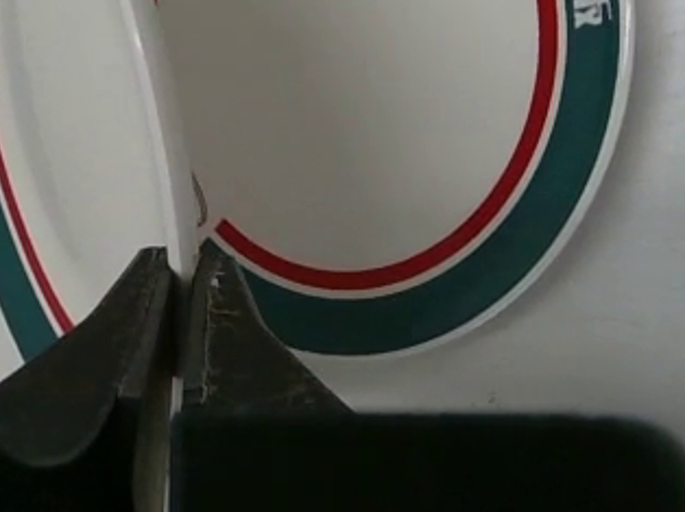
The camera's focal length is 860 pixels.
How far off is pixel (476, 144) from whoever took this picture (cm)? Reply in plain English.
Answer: The z-distance from the camera to pixel (476, 144) is 22.6cm.
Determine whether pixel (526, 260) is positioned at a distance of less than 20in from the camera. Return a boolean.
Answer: true
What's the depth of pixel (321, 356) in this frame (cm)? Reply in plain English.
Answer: Seen from the camera, pixel (321, 356) lies at a depth of 27.2cm.
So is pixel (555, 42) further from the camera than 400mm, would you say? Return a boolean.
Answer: false
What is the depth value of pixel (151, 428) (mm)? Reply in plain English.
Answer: The distance from the camera to pixel (151, 428) is 76mm.
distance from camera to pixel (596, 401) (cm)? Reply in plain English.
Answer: The depth of pixel (596, 401) is 23.4cm.
